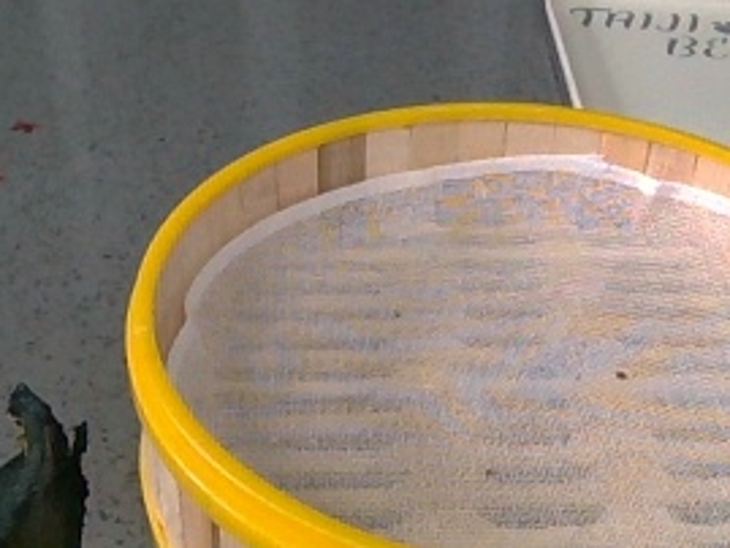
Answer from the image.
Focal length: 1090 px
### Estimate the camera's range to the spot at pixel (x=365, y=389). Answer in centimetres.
Approx. 31.6 cm

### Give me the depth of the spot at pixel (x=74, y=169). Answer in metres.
Approx. 0.478 m

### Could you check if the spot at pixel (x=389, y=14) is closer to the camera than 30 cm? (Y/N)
N

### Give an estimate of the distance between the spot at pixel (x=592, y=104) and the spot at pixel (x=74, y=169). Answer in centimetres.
Approx. 25.6 cm

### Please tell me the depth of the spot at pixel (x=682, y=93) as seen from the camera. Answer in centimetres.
Approx. 56.5 cm

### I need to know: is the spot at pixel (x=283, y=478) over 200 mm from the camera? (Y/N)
Y

